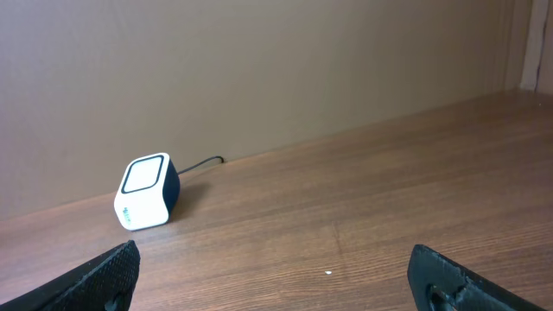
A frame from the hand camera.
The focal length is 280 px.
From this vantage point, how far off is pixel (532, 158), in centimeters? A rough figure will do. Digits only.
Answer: 39
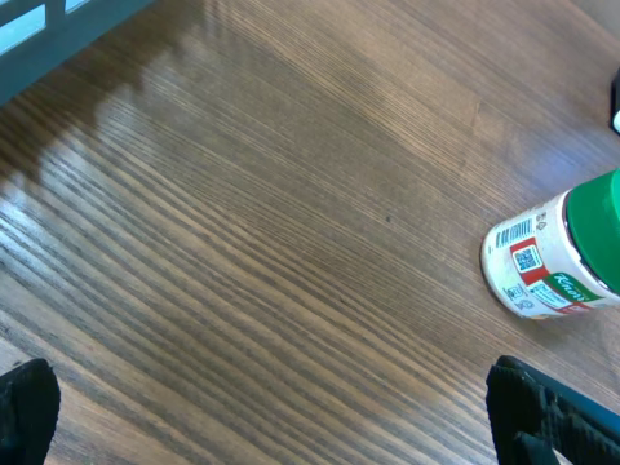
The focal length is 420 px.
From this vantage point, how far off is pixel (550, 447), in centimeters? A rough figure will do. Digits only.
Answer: 8
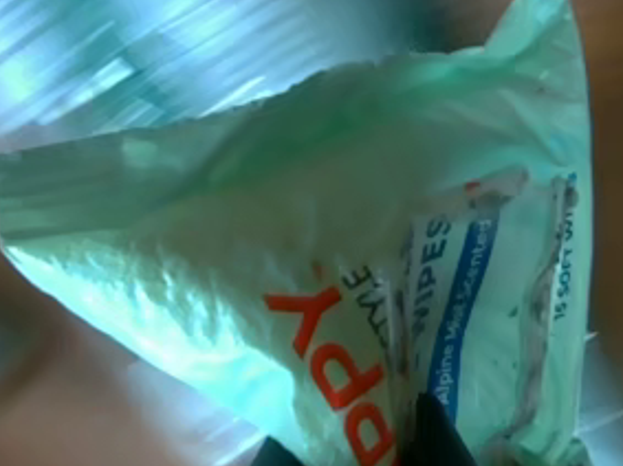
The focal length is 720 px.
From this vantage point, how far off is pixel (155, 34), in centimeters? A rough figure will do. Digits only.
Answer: 16
